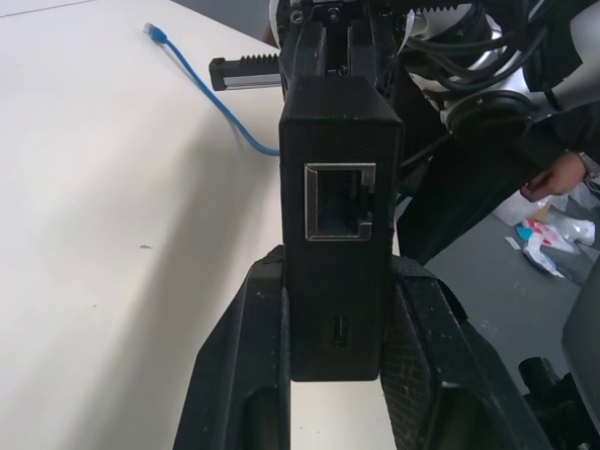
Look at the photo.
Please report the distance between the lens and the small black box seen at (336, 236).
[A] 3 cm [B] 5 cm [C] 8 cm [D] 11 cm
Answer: C
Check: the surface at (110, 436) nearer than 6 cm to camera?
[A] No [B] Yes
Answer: A
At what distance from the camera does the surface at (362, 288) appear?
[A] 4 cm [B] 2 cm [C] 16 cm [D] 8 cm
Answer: D
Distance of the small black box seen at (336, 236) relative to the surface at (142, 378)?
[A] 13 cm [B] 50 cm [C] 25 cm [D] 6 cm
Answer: A
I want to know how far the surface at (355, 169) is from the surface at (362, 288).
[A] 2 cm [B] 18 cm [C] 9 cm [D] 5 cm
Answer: A
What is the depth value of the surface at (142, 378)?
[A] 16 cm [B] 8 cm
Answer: A
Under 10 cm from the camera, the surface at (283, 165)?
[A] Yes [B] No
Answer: A
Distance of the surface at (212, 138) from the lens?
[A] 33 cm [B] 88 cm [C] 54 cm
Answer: A
